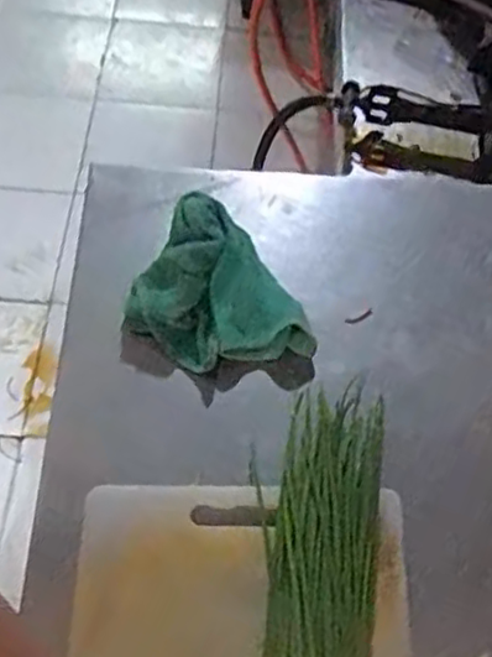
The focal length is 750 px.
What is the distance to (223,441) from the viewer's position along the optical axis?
571 millimetres

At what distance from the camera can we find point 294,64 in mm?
1916

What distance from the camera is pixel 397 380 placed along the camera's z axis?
613 millimetres

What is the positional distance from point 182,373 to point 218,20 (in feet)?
5.565

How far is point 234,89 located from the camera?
1.893 meters

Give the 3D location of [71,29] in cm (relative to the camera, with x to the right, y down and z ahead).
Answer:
(-44.4, -76.5, 205.4)

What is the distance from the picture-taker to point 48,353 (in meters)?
1.505

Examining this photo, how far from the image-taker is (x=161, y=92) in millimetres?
1877

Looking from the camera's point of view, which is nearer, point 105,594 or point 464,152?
point 105,594

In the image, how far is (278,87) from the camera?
1.953 metres

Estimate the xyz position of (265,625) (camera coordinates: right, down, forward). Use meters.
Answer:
(0.013, 0.197, 0.483)

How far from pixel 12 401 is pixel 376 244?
987mm

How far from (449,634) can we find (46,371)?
1066 mm

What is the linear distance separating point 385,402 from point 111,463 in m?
0.223

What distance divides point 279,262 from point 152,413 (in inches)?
7.09

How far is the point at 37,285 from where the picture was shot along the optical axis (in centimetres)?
158.9

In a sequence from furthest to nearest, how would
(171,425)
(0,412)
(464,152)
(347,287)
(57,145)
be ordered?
(57,145), (0,412), (464,152), (347,287), (171,425)

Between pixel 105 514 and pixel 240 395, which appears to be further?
pixel 240 395

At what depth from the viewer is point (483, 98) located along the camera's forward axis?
98.5cm

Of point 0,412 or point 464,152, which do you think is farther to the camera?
point 0,412

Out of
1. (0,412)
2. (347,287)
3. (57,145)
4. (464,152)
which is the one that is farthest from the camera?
(57,145)

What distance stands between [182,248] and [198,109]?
4.284 ft

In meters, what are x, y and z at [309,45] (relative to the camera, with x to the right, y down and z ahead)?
(0.156, -0.670, 1.842)
